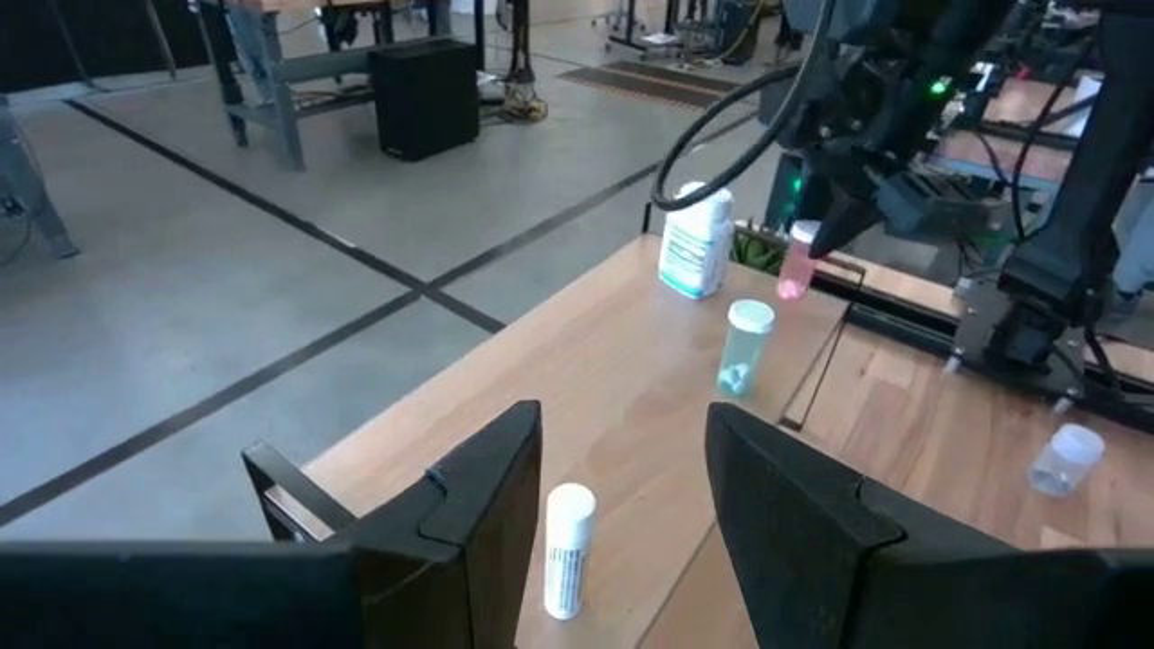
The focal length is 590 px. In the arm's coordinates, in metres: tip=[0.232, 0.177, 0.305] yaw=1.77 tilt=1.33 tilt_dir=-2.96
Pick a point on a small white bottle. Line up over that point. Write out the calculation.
Small white bottle: at (570, 505)
Spot straight below the gripper: below the picture
Error right in the picture ~ -0.009 m
Error up in the picture ~ 0.064 m
Picture right, in the arm's axes = (cos(yaw), sin(yaw)) = (cos(1.77), sin(1.77)) = (-0.198, 0.980)
Picture up, in the arm's axes = (-sin(yaw), cos(yaw)) = (-0.980, -0.198)
Move = error right * picture right + error up * picture up = -0.009 * (-0.198, 0.980) + 0.064 * (-0.980, -0.198) = (-0.061, -0.021) m
Goal = tip + move = (0.232, 0.177) + (-0.061, -0.021) = (0.171, 0.156) m
Length of the move = sqrt((-0.061)**2 + (-0.021)**2) = 0.065 m
Lined up before moving (within 0.02 m)? 0.065 >= 0.02, so no
